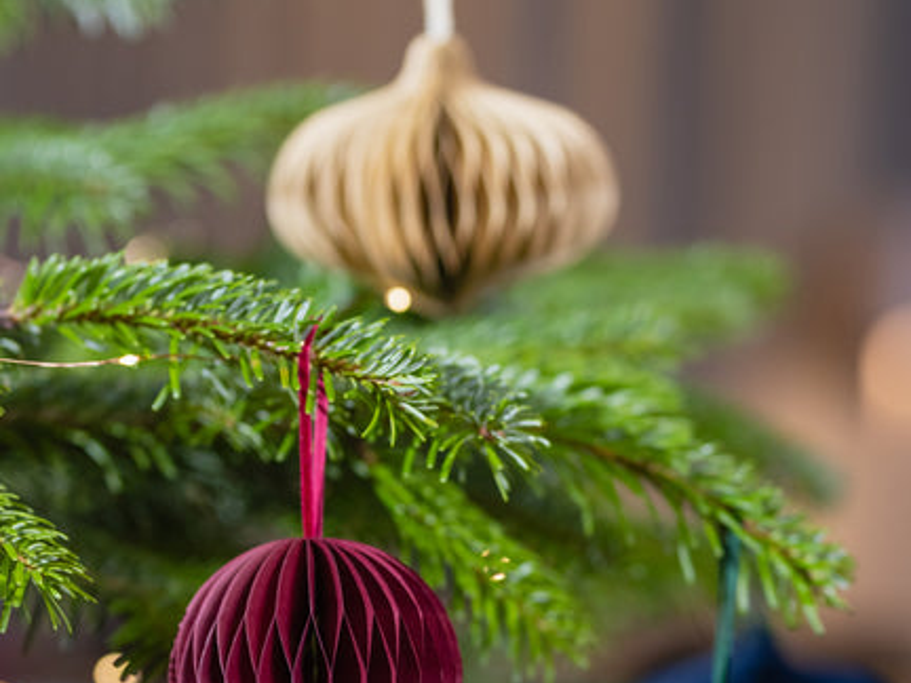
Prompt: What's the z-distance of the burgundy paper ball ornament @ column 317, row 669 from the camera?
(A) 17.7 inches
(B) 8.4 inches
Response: (A)

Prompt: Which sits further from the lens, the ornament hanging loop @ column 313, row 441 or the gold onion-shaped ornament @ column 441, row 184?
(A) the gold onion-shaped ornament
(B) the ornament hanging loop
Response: (A)

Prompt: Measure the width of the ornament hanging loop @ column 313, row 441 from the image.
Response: 0.2 inches.

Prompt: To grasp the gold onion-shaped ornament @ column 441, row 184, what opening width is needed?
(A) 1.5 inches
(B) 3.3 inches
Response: (B)

